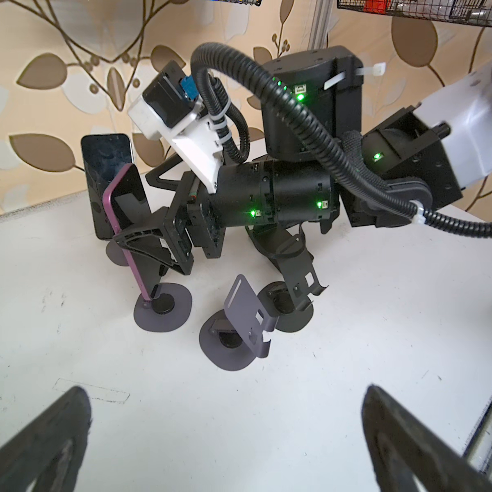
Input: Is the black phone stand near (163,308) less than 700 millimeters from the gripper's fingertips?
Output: yes
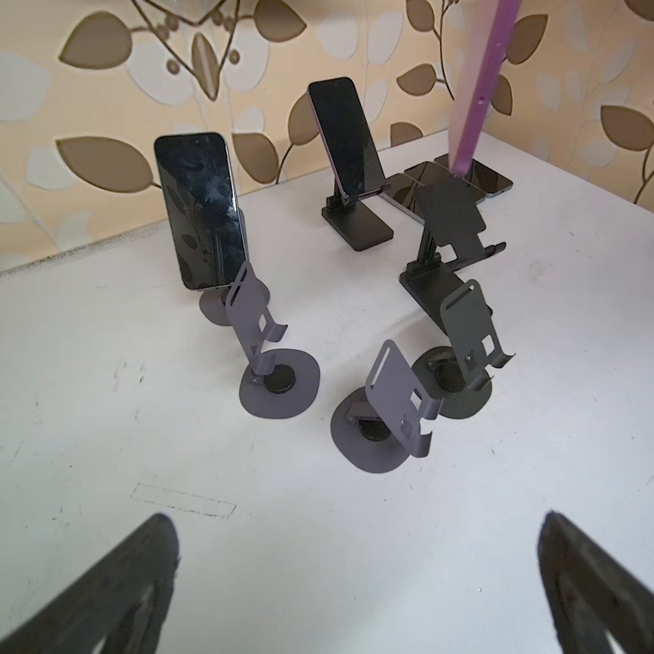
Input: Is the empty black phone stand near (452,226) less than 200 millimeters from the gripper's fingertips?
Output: no
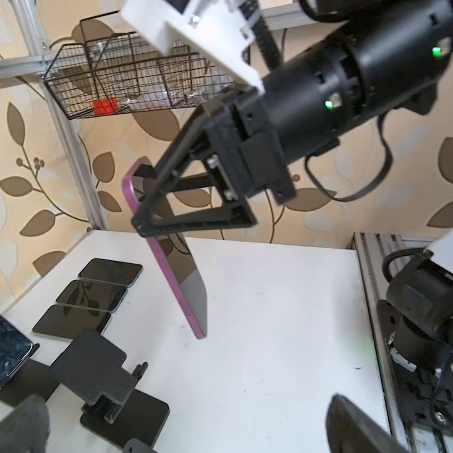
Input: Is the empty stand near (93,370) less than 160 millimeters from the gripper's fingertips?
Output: no
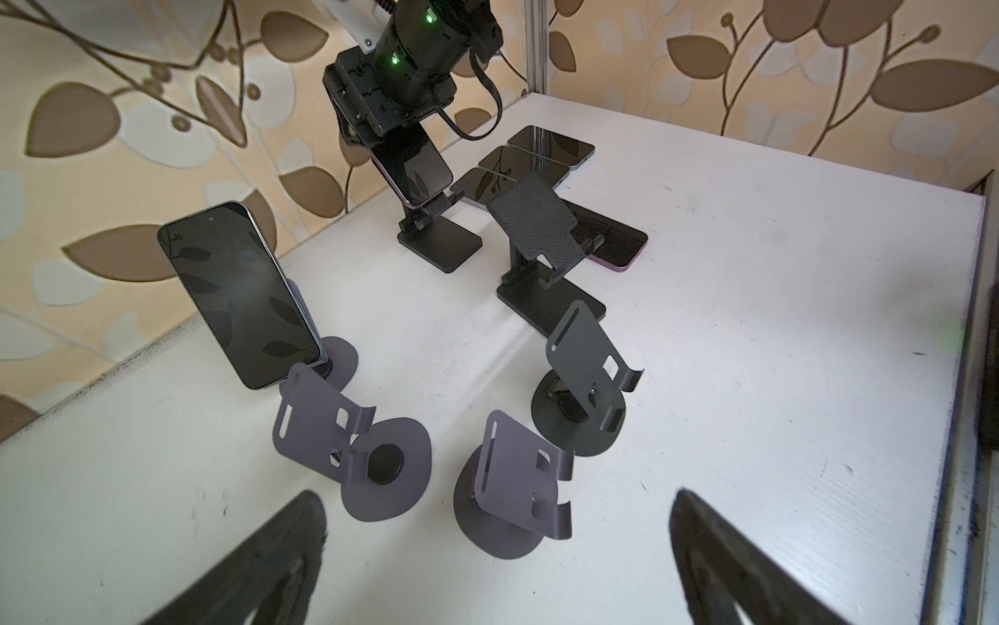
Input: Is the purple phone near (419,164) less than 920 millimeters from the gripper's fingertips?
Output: yes
